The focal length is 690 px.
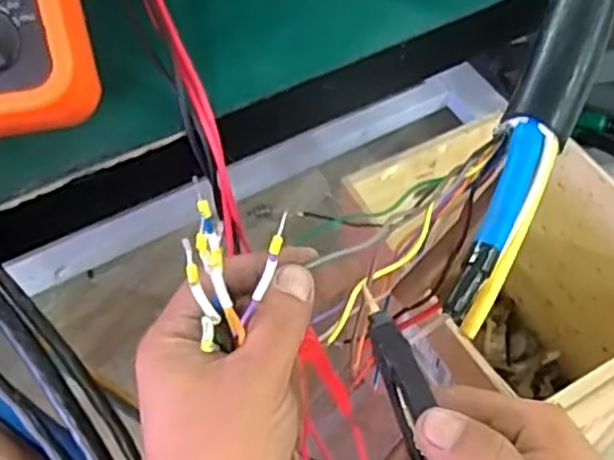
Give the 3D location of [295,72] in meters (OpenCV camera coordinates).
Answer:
(-0.005, -0.087, 0.398)

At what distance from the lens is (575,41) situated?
1.274 ft

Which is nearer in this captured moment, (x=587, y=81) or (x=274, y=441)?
(x=274, y=441)

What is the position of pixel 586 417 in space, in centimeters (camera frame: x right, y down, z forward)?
(36.9, 24.7, 85.8)

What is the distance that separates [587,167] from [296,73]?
57.3cm

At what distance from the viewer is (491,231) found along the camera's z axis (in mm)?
353

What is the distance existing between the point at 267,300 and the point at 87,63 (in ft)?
0.559

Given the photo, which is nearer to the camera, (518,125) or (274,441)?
(274,441)

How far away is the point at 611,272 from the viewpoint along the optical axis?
0.866m

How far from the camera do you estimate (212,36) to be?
0.413 m

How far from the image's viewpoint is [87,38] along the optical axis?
380 mm

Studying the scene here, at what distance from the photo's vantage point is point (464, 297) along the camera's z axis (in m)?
0.336

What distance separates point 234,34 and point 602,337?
2.482 ft

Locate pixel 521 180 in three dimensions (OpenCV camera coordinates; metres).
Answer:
(0.117, -0.027, 0.367)

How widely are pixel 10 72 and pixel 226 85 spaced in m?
0.108

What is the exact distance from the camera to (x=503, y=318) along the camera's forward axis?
1.111m

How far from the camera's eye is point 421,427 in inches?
9.84

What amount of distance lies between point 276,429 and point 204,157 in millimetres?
168

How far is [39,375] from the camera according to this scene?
1.041 feet

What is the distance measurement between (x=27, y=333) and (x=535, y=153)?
0.269 meters
